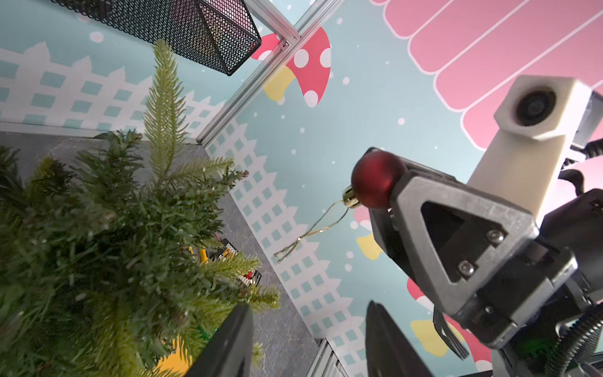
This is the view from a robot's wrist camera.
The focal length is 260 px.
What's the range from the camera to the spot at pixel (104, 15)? About 252 mm.
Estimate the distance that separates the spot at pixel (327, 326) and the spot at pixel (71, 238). approx 776 mm
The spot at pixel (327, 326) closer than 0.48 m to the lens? no
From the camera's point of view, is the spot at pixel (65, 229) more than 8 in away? no
